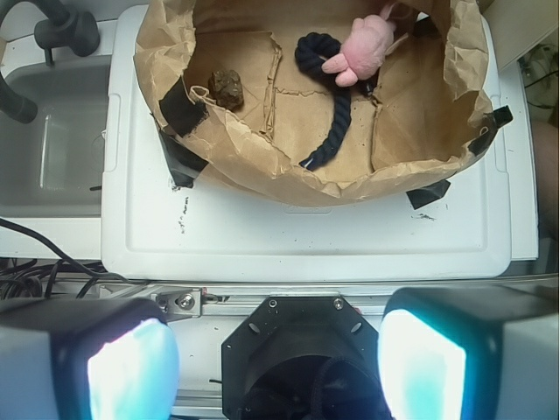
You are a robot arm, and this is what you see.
So how far away from us is the rock in this picture? Use mm. Leave out the unit.
268

Find a paper-lined basket. Give the pixel, then the depth in mm.
263,166, 162 mm

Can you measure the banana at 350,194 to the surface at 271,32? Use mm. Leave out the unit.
Not in frame

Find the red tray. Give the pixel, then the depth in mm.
No red tray in view

